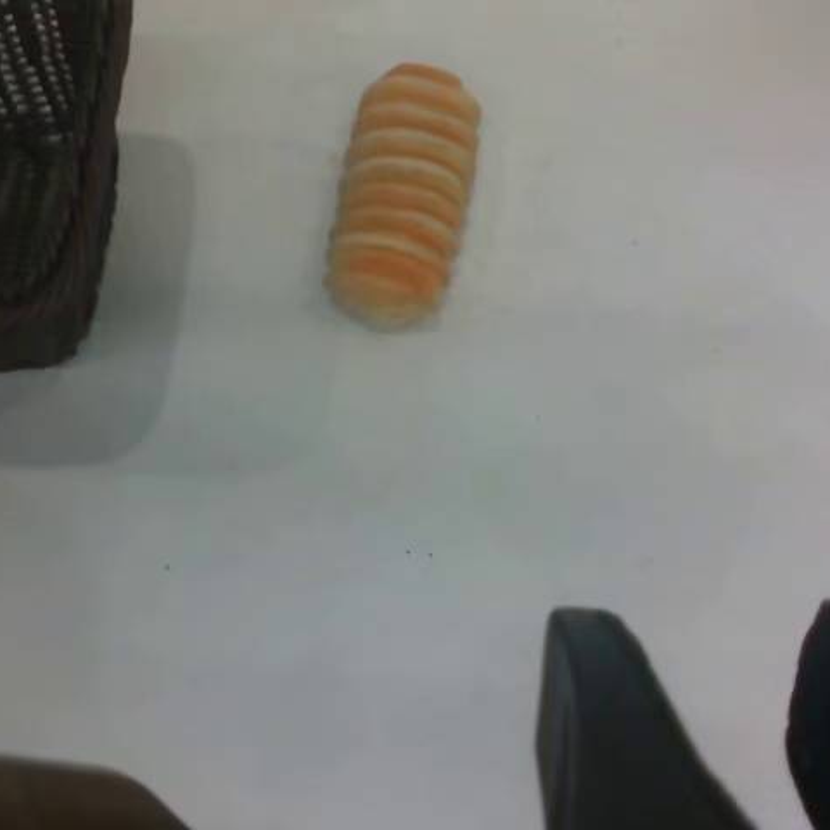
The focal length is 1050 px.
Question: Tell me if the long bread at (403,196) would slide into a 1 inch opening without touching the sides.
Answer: no

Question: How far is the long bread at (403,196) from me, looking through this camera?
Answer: Its depth is about 49.4 centimeters.

